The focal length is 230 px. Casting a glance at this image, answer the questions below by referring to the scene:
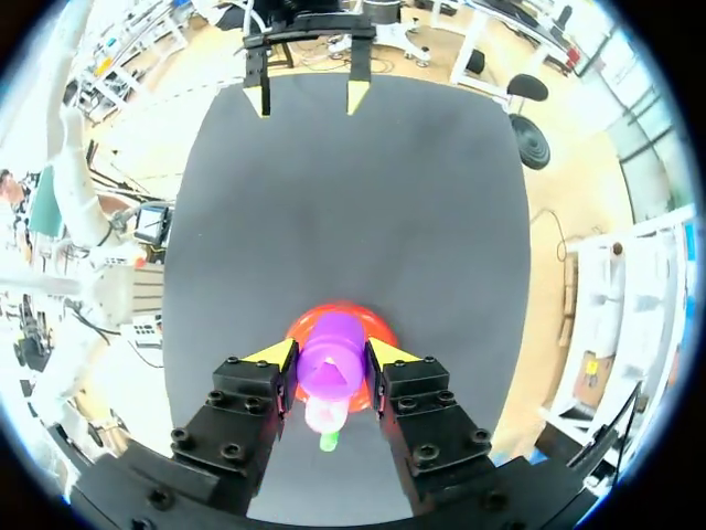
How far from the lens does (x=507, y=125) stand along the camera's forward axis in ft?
1.08

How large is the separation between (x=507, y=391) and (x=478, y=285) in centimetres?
21.7

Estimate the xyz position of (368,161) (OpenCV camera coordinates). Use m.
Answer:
(0.047, -0.155, 0.352)

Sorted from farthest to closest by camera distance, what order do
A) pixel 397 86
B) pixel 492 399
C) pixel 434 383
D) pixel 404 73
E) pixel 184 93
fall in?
pixel 184 93, pixel 404 73, pixel 397 86, pixel 492 399, pixel 434 383

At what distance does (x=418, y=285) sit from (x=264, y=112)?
30.0 centimetres

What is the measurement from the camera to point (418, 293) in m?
0.32

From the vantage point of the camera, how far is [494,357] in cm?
29.7

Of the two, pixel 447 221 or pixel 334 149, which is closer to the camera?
pixel 447 221

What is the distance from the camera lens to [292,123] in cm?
37.4

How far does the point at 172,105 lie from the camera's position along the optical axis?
1350mm

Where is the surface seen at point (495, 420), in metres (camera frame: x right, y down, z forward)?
(0.289, 0.300, 0.279)

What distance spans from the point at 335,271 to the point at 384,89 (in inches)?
14.21

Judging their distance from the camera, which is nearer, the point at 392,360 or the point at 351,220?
the point at 392,360

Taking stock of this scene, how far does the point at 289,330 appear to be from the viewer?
1.105 ft

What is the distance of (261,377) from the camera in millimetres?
73

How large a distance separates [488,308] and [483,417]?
0.686ft

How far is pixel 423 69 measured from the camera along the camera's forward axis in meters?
1.19

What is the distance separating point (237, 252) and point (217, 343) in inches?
6.47

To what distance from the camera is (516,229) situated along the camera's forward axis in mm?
313

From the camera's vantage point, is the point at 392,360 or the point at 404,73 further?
the point at 404,73

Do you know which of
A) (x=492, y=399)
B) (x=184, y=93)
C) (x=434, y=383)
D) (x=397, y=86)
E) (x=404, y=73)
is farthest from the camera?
(x=184, y=93)

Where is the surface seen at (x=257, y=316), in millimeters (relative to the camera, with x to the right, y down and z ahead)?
(-129, 92, 344)

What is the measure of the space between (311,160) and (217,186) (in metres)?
0.18
